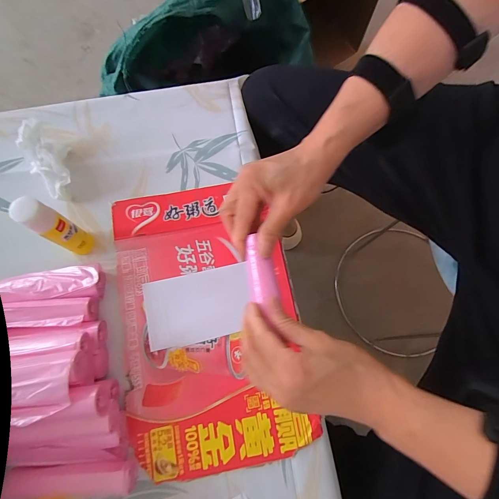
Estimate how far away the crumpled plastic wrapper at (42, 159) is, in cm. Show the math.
Opposite edges: (23, 120), (70, 200)
Real size ≈ 11.8 cm
Apparent size = √((70 − 23)² + (200 − 120)²) = 93 px
Focal length ≈ 310 px
Distance from the camera = focal length × real size / apparent size = 310 × 11.8 / 93 = 39.3 cm
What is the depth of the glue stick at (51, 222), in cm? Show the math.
Opposite edges: (11, 202), (93, 249)
Real size ≈ 10.2 cm
Apparent size = √((93 − 11)² + (249 − 202)²) = 95 px
Distance from the camera = focal length × real size / apparent size = 310 × 10.2 / 95 = 33.3 cm
